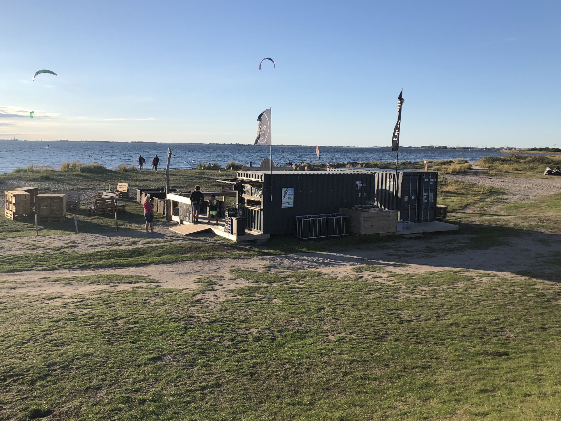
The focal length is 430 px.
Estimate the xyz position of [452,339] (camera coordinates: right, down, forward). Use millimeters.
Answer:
(3461, 2596, 8586)

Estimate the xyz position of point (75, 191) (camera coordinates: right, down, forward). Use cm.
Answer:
(-1576, -146, 3278)

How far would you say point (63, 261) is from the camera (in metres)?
14.7

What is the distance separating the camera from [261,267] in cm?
1472

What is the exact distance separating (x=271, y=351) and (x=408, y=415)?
2.80 m

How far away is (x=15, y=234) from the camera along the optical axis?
61.3 ft

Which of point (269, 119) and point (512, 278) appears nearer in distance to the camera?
point (512, 278)

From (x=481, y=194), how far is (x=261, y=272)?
29310 mm

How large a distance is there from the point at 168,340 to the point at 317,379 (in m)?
3.06

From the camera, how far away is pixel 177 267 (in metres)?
14.5

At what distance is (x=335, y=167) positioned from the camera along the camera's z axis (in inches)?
2571

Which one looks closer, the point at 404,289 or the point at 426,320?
the point at 426,320

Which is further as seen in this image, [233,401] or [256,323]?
[256,323]

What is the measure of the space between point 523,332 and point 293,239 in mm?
11133

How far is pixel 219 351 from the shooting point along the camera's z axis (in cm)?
782

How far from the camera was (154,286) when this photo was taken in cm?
1216

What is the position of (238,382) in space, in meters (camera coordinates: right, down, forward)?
(-0.67, 2.73, 6.77)

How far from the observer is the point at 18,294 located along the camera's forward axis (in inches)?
435

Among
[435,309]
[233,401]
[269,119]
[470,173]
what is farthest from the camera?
[470,173]

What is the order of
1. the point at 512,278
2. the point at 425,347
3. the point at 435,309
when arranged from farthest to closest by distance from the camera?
the point at 512,278
the point at 435,309
the point at 425,347

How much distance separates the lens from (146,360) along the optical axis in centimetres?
736

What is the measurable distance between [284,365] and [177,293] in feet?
16.0

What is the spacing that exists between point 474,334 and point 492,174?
54.7m
